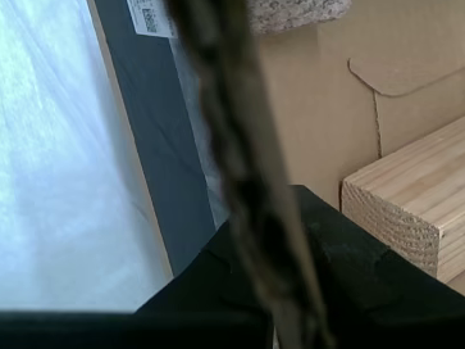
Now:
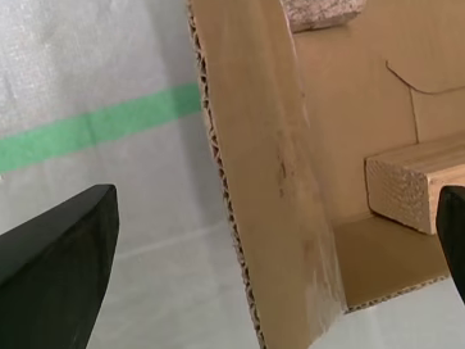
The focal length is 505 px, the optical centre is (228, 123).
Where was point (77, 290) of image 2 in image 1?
on the gripper
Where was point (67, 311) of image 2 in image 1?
on the gripper
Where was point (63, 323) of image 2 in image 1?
on the gripper
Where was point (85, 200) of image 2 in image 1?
on the gripper
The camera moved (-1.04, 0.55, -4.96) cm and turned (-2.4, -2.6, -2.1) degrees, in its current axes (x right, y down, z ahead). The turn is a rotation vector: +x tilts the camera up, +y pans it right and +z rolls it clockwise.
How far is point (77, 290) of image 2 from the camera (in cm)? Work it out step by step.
In image 1: it moves with the camera, so can't triangulate
Estimated depth ≈ 8.4 cm
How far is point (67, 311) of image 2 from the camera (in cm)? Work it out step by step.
In image 1: it moves with the camera, so can't triangulate
Estimated depth ≈ 8.1 cm
